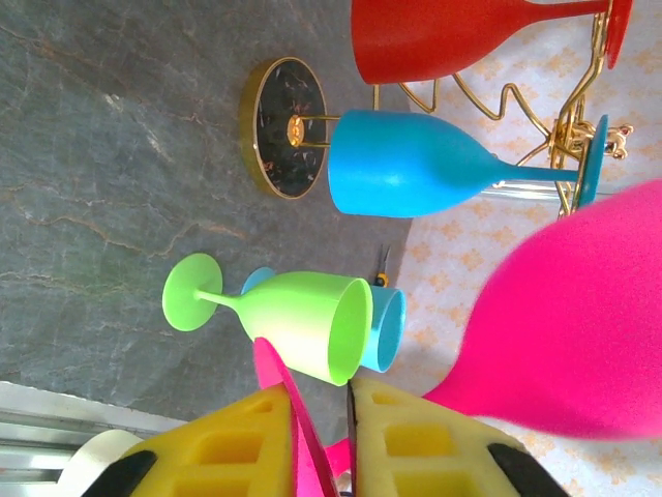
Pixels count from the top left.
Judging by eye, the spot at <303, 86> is forty-seven centimetres from the camera.
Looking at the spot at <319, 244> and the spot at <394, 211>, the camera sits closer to the spot at <394, 211>.
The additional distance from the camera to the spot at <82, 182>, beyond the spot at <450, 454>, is twenty-one centimetres.
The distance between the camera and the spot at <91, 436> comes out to thirty-two centimetres.
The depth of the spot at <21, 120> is twenty-four centimetres.
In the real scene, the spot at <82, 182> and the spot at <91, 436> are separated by twenty centimetres, point to point.
